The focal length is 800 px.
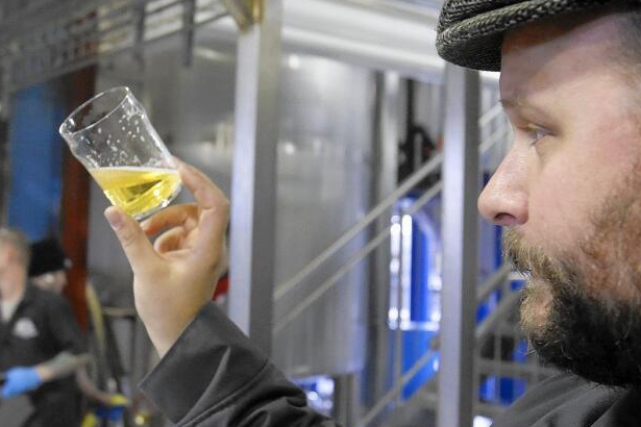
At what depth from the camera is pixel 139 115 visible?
1028 mm

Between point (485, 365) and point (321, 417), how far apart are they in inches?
98.9

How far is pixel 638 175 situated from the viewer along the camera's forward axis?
58 cm

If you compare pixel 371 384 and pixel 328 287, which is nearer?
pixel 328 287

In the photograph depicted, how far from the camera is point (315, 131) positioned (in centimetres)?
387

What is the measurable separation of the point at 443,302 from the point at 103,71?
2.72m

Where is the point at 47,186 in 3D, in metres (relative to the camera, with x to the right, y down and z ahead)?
(-1.52, -0.15, 4.34)

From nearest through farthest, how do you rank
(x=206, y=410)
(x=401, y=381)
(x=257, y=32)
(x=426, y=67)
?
(x=206, y=410)
(x=257, y=32)
(x=401, y=381)
(x=426, y=67)

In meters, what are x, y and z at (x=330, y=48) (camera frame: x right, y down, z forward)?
(0.04, -0.70, 3.38)

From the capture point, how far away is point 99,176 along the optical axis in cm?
99

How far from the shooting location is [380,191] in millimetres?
4517

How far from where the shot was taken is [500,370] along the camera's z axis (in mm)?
3381

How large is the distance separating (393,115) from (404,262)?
1.33 metres

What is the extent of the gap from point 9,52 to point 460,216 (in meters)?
2.43

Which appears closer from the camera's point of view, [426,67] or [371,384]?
[426,67]

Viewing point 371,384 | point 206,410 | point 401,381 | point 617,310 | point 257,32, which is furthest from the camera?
point 371,384

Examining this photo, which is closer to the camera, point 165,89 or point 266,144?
point 266,144

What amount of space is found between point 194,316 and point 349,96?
126 inches

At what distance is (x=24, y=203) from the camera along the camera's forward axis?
14.0 ft

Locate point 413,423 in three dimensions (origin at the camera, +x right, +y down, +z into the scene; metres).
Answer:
(0.51, 1.18, 4.58)

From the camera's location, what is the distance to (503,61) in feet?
2.21

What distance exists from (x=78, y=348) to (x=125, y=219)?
2629mm

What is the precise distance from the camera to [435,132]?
237 inches
